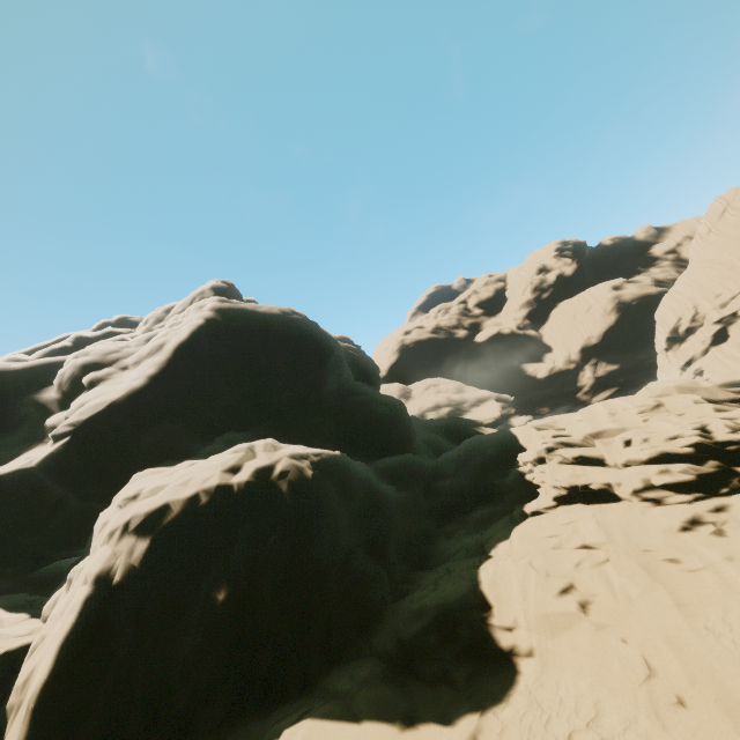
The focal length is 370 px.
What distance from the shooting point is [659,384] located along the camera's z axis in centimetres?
1541

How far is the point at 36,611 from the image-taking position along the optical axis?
12.7 m

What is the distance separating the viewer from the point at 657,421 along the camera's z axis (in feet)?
45.8

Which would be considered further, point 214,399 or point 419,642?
point 214,399

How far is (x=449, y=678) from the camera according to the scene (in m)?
8.73

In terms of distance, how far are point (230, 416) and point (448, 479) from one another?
1461 cm

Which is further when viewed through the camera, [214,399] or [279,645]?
[214,399]

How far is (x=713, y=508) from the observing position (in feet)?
32.8

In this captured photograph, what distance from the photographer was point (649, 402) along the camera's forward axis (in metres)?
15.1

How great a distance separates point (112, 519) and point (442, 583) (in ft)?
36.5

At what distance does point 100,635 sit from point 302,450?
7.89 metres

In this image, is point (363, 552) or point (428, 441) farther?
point (428, 441)

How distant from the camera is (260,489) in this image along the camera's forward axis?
40.8 ft

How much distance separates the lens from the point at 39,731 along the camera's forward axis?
796 centimetres

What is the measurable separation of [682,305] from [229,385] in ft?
228

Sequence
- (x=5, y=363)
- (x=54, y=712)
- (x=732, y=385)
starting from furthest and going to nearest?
(x=5, y=363) > (x=732, y=385) > (x=54, y=712)

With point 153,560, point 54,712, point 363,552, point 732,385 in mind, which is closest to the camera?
point 54,712

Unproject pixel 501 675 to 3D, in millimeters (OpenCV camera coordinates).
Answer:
(3026, 7052, 8531)

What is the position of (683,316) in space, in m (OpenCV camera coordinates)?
(50.59, -8.66, 59.62)

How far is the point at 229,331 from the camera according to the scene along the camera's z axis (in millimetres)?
28281

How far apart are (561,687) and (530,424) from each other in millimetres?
11152

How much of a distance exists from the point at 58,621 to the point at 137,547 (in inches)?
96.8

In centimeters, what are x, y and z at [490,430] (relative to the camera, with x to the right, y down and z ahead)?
(1304, 655, 3994)
